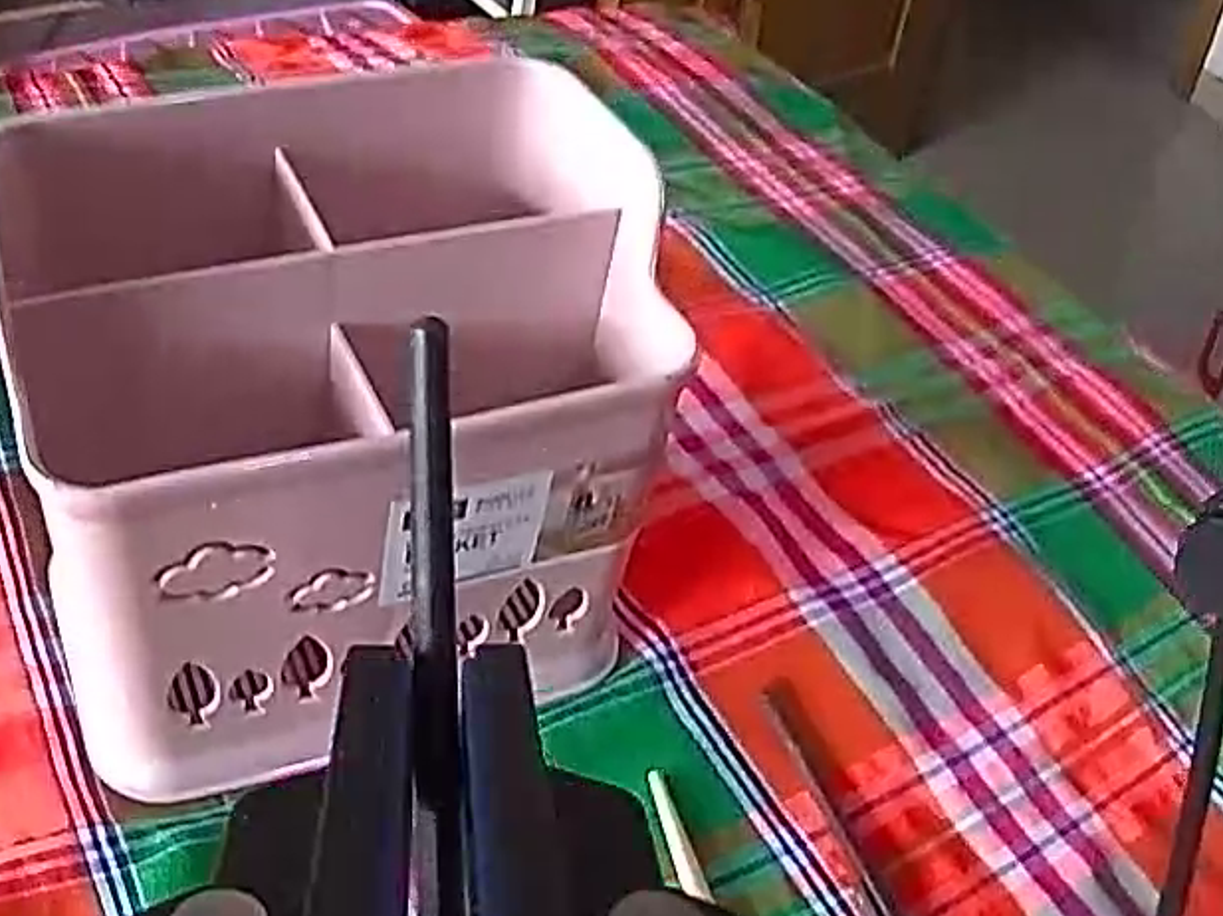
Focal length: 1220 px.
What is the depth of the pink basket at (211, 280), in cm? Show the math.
Real size ≈ 15.0 cm
Edges: (30, 473), (691, 334)
Apparent size = √((691 - 30)² + (473 - 334)²) = 675 px
Distance = focal length · real size / apparent size = 1220 · 15.0 / 675 = 27.1 cm
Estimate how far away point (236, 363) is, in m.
0.270
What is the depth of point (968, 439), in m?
0.414
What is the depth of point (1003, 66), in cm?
250.7
